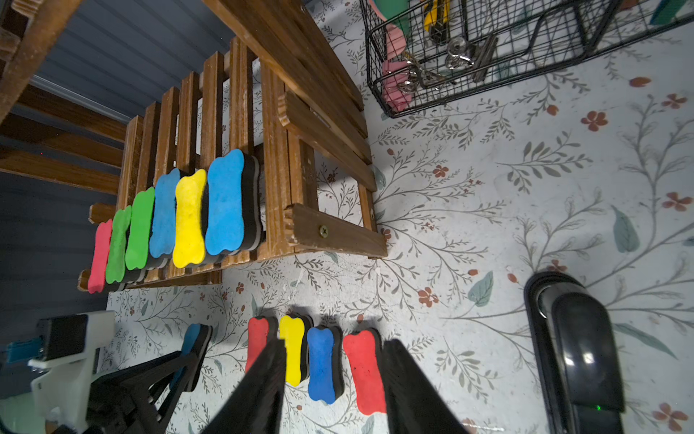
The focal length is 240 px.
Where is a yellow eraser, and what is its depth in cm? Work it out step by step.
Location: (189, 247)
Edges: (189, 176), (189, 264)
Apparent size = 264 - 176 = 88 px
Physical size ~ 6.8 cm
Depth = focal length * physical size / apparent size = 240 * 6.8 / 88 = 18.5 cm
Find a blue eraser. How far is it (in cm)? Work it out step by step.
Location: (326, 386)
Edges: (309, 365), (339, 364)
Apparent size = sqrt((339 - 309)**2 + (365 - 364)**2) = 30 px
Physical size ~ 3.5 cm
Depth = focal length * physical size / apparent size = 240 * 3.5 / 30 = 28.0 cm
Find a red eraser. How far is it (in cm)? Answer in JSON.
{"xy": [362, 344], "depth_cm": 25.9}
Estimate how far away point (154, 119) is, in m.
0.31
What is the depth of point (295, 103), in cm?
17.3
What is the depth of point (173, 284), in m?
0.35
